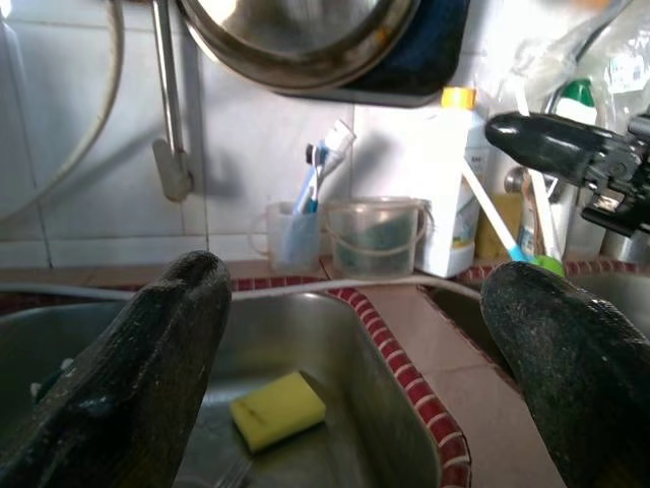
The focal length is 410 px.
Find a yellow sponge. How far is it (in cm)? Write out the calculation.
Pixel: (285, 407)
Edges: (239, 429), (314, 393)
Span in the image = √((314 − 239)² + (429 − 393)²) = 83 px
Physical span ≈ 9.4 cm
Distance = focal length × physical span ÷ span in the image = 410 × 9.4 ÷ 83 = 46.4 cm
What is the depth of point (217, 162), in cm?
51.5
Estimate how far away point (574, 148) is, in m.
0.223
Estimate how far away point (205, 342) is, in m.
0.086
